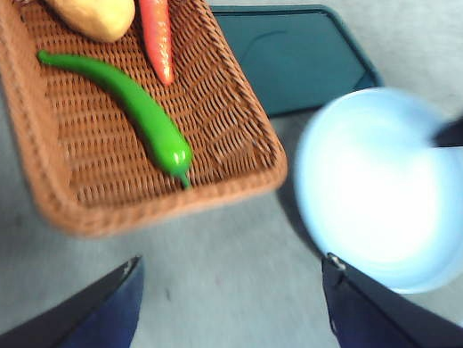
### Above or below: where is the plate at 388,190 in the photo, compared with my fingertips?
above

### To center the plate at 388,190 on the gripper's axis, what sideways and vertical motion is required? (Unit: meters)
right by 0.170 m, then down by 0.089 m

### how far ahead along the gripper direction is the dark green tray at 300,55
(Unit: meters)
approx. 0.415 m

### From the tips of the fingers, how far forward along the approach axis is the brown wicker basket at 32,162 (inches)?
approx. 5.1 in

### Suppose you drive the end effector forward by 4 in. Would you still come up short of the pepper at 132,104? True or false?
true

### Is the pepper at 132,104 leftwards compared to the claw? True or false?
true

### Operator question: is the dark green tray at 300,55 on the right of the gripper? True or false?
true

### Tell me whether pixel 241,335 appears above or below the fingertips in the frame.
below

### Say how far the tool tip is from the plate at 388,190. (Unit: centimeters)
approx. 35.8 cm

